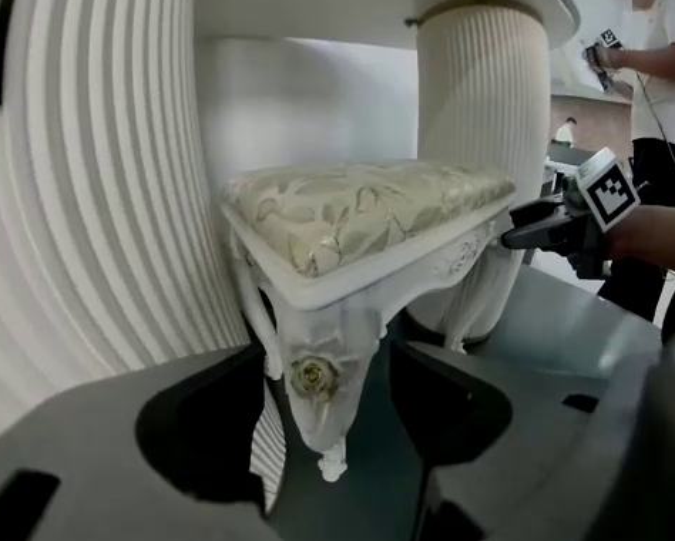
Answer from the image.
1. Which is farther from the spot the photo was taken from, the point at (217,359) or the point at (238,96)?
point at (238,96)
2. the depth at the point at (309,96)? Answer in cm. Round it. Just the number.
46
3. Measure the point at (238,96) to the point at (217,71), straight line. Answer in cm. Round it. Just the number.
8
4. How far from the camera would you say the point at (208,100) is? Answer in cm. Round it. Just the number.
34
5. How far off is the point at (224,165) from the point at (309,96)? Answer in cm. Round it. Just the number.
30
